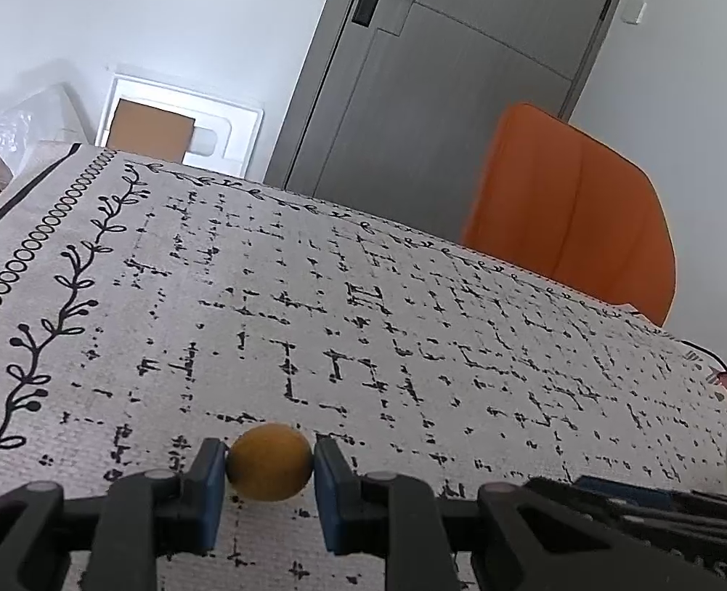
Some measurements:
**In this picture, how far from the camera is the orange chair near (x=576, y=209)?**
Approximately 831 mm

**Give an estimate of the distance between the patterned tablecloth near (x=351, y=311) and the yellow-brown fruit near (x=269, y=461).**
Approximately 182 mm

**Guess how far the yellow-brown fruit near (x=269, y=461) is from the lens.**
Approximately 140 mm

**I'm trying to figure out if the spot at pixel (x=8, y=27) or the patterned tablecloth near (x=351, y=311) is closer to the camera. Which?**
The patterned tablecloth near (x=351, y=311)

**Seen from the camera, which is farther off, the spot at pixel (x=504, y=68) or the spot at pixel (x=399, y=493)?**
The spot at pixel (x=504, y=68)

